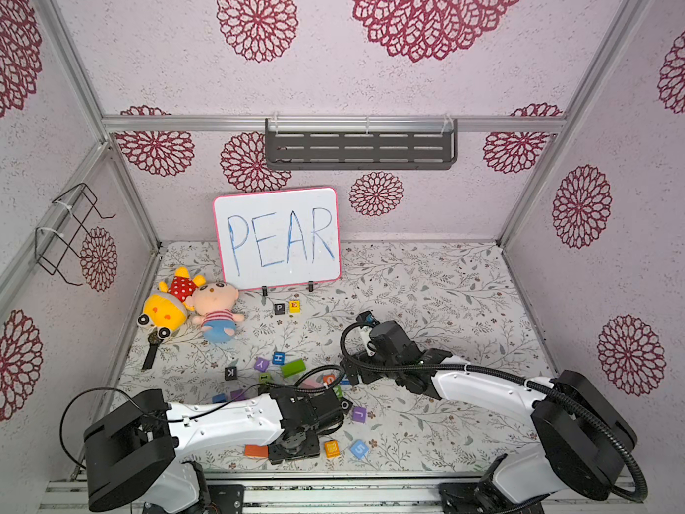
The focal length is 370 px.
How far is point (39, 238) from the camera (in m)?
0.730
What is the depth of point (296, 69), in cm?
86.2
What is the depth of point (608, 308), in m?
0.849
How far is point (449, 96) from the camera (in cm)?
91.6
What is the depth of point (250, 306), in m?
1.078
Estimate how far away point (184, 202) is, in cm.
115.9
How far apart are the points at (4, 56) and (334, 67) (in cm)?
64.4
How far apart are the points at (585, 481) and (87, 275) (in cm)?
104.7
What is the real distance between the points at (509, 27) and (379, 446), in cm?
96.4
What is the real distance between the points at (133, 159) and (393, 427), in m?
0.992
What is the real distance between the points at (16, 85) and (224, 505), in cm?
91.0
